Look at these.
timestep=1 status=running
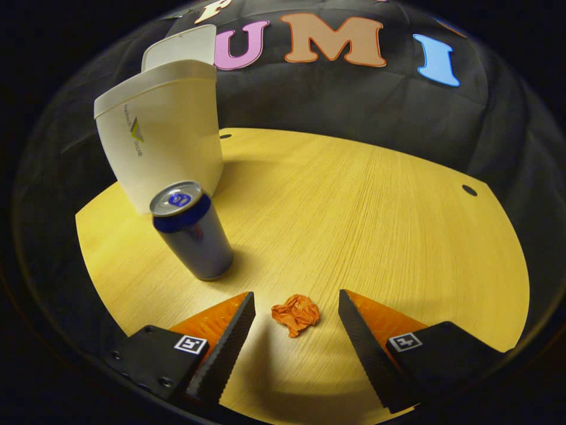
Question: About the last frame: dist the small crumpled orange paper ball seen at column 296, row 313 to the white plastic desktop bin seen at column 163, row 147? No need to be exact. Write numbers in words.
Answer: Eleven inches

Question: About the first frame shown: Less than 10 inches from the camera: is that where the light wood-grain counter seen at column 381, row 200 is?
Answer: No

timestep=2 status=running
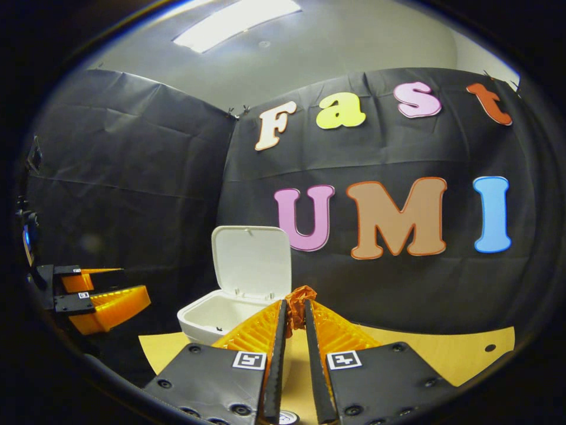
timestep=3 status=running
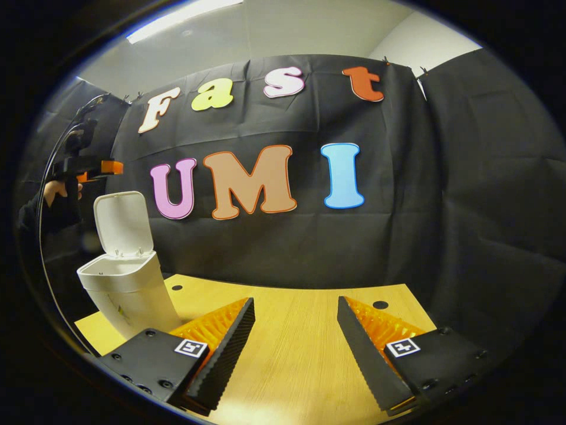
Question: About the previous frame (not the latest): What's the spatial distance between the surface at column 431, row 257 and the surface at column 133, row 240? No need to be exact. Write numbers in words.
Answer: Fifty-three inches

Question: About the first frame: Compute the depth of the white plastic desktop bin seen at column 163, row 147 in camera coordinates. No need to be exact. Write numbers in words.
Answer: Eight inches

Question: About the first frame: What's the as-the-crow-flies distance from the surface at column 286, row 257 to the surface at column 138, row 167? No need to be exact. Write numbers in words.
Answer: Ten inches

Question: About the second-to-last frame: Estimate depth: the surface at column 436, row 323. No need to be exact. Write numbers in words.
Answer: Sixteen inches

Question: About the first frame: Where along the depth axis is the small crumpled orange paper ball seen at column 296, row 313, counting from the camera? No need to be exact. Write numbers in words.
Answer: Six inches

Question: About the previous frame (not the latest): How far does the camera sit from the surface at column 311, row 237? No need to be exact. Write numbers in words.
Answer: Thirty-one inches

